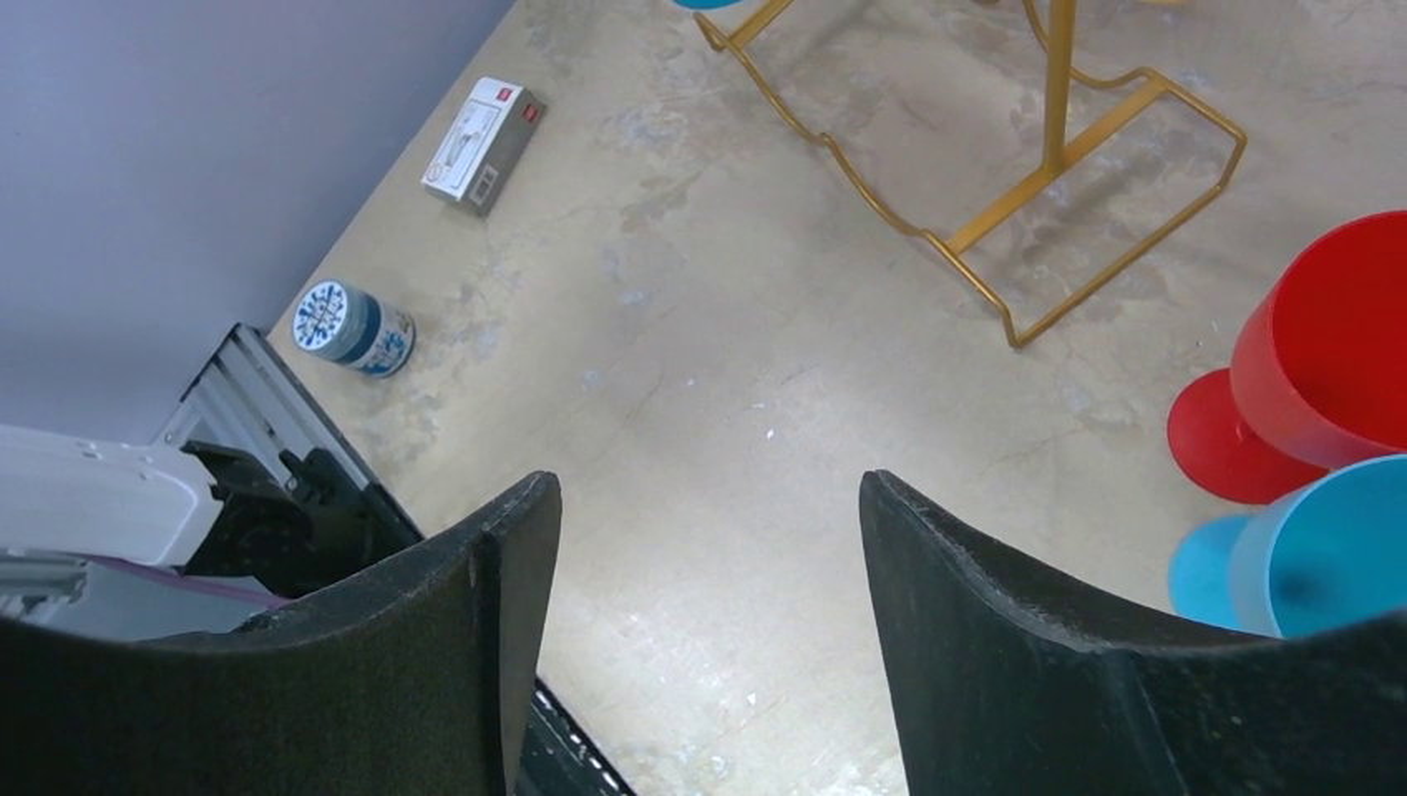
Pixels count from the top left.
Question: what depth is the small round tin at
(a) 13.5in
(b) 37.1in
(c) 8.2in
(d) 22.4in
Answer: d

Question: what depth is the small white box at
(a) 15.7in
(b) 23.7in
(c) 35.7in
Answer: b

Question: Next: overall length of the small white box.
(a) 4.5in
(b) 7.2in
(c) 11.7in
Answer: a

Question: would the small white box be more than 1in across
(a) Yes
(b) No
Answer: a

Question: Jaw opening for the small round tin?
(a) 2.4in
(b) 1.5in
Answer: a

